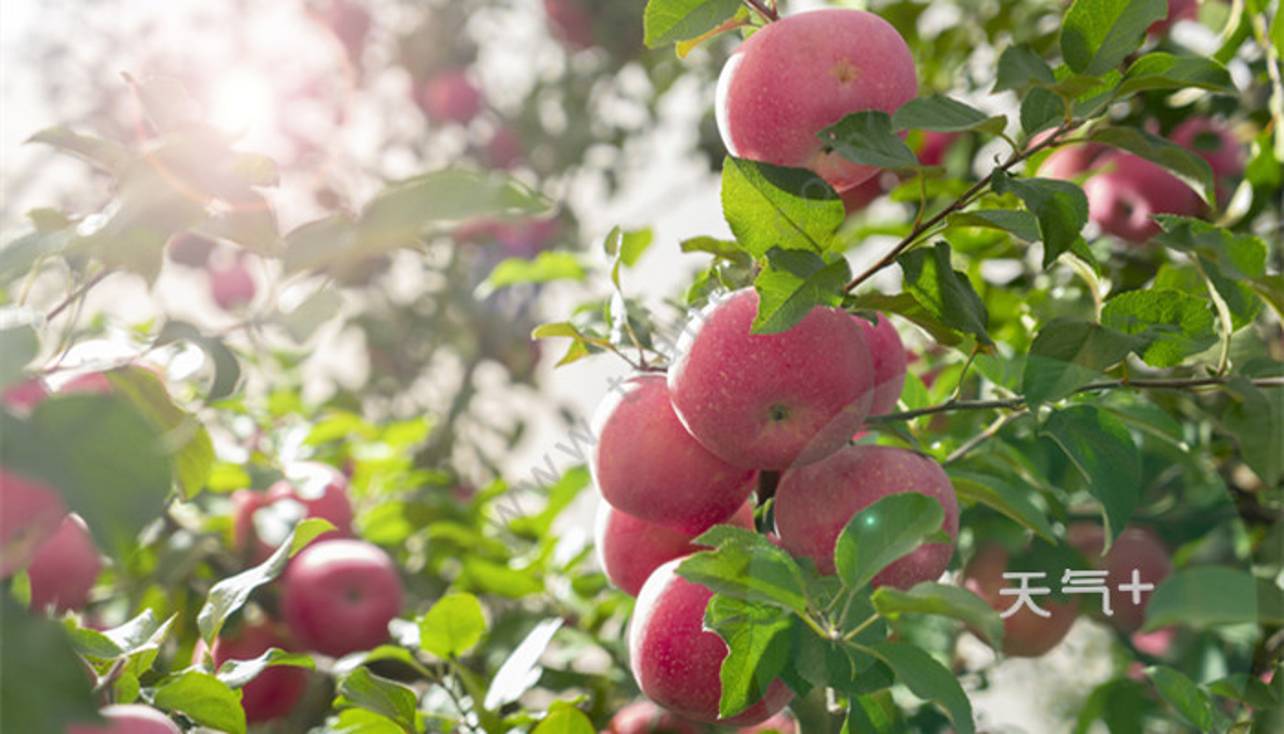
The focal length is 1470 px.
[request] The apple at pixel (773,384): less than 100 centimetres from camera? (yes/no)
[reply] Yes
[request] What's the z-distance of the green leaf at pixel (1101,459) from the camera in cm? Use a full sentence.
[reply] The distance between the camera and the green leaf at pixel (1101,459) comes out to 60.8 centimetres.
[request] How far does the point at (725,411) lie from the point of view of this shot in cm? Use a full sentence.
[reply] The estimated depth of the point at (725,411) from the camera is 61.4 centimetres.
